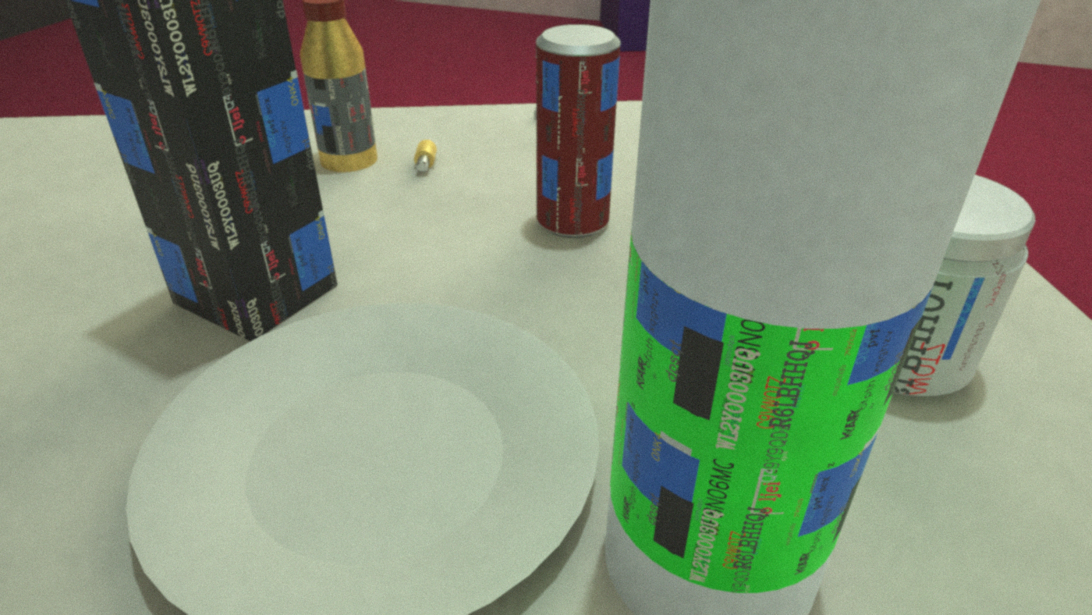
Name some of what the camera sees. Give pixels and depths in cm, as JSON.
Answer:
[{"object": "plug", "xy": [425, 155], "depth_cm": 60.6}, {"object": "can", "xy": [576, 128], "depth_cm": 47.4}]

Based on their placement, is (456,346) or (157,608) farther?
(456,346)

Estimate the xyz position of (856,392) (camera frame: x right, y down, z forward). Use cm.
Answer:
(8.6, 2.4, 20.6)

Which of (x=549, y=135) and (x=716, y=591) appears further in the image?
(x=549, y=135)

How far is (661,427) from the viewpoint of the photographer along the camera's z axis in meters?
0.231

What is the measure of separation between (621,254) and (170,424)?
0.962ft

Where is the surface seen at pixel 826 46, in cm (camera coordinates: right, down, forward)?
(5.6, -5.2, 14.9)

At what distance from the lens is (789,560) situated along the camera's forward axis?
0.813ft

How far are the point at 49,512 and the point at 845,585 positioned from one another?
34.5 centimetres

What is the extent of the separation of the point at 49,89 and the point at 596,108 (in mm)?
2840

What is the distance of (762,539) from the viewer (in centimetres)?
23.9

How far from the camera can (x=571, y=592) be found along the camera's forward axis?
0.300 meters

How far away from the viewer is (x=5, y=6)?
304.1 cm

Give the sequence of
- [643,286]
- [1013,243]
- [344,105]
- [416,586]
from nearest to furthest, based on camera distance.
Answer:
[643,286] → [416,586] → [1013,243] → [344,105]

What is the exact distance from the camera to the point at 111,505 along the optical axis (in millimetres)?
335

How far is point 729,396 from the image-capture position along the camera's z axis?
207mm

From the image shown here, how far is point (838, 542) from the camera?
321 mm

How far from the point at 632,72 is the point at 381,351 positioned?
100.72 inches
